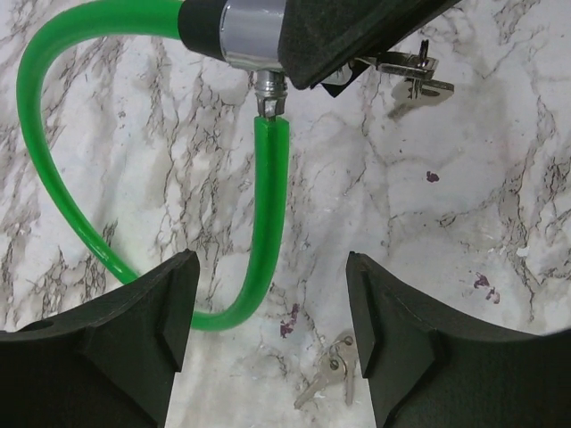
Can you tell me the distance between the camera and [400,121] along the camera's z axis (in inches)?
10.56

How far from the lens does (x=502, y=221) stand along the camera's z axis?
0.776 ft

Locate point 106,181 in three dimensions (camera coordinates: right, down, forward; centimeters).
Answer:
(-16.1, -3.3, 30.8)

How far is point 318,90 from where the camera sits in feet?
0.945

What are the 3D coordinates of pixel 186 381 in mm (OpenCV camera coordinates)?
(-74, 118, 252)

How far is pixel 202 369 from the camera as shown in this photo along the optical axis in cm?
25.2

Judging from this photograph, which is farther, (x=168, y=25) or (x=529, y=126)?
(x=529, y=126)

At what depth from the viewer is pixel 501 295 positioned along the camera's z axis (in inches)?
8.90

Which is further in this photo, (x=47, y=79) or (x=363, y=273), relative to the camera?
(x=47, y=79)

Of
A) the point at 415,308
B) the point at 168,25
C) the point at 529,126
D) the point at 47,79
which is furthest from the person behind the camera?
the point at 47,79

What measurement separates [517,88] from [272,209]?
0.764ft

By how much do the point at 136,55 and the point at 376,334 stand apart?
1.148ft

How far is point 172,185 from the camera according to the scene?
0.294 m

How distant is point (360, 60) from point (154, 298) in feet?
0.309

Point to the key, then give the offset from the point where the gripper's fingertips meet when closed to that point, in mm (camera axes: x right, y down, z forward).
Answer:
[332,367], offset (36, 82, 85)

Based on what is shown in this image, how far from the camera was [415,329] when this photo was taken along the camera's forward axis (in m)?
0.072

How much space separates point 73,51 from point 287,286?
1.082ft

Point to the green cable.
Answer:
(268, 196)

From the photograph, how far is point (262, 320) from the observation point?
0.252 m
